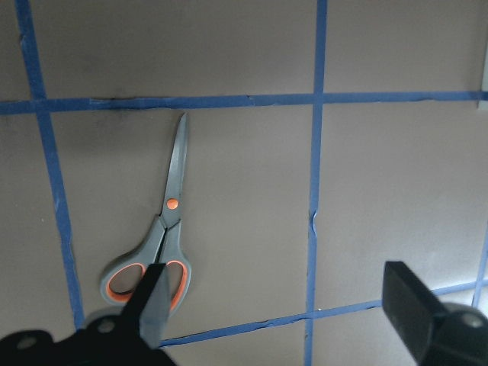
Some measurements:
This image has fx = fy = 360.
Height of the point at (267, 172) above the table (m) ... 0.00
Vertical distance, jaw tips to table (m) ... 0.19
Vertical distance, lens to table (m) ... 0.32
